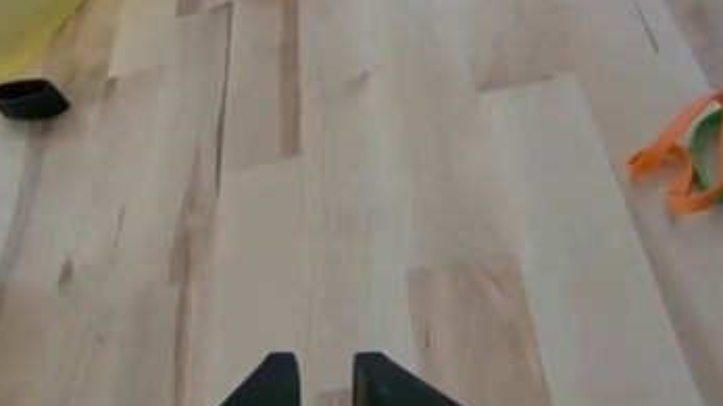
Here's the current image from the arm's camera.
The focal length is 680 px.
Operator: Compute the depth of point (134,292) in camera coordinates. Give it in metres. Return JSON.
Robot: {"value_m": 0.309}
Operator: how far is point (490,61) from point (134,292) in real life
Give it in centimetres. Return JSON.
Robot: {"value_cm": 20.6}
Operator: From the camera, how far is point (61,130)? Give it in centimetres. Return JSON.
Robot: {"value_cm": 40.7}
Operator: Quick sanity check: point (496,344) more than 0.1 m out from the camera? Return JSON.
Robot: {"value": true}
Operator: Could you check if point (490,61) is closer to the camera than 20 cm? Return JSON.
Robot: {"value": false}
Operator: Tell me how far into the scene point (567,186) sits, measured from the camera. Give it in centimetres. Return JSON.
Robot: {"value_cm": 29.0}
